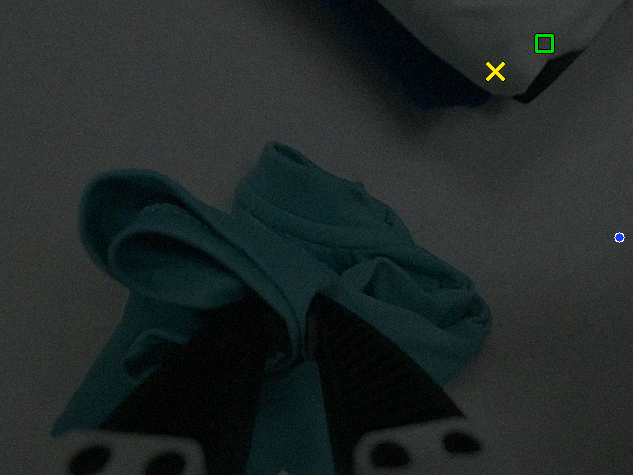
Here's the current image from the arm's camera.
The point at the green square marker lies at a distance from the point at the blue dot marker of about 88 mm.
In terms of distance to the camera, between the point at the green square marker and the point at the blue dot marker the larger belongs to the point at the blue dot marker.
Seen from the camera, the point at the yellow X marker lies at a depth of 123 mm.
